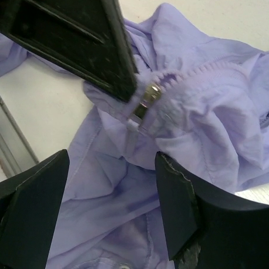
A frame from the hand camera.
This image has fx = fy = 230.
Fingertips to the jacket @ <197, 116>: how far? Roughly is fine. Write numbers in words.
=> fifty-nine millimetres
